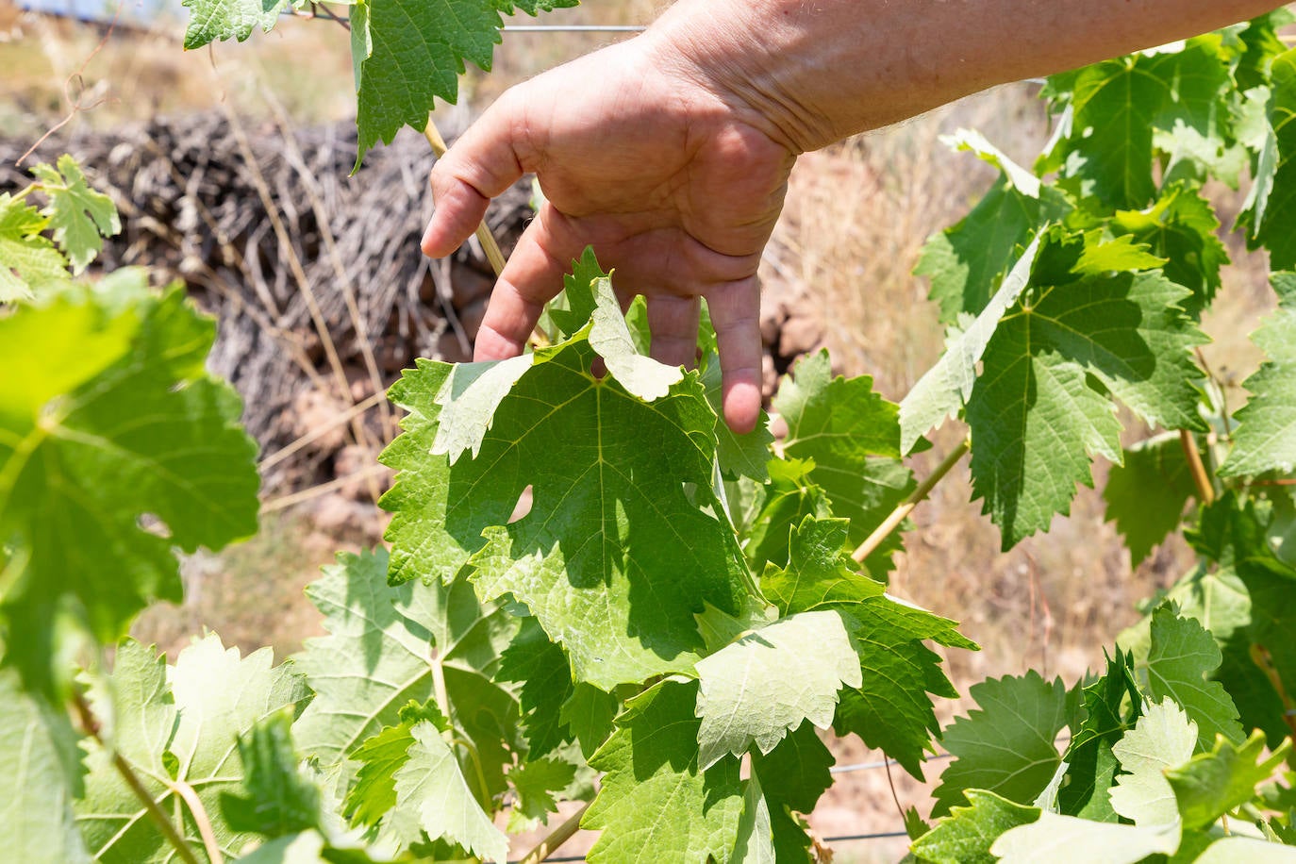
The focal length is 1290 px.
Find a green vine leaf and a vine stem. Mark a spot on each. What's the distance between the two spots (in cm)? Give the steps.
Green vine leaf: at (578, 504), depth ≈ 39.9 cm
Vine stem: at (482, 227), depth ≈ 45.9 cm
Gap in the image plane ≈ 10.2 cm
Depth gap = 45.9 − 39.9 = 6.0 cm
Total distance = √(gap in the image plane² + depth gap²) = √(10.2² + 6.0²) = 11.8 cm
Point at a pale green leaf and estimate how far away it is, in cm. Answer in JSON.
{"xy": [1063, 390], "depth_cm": 49.2}
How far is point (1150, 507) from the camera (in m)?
0.68
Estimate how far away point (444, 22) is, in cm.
42.1
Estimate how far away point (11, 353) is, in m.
0.25
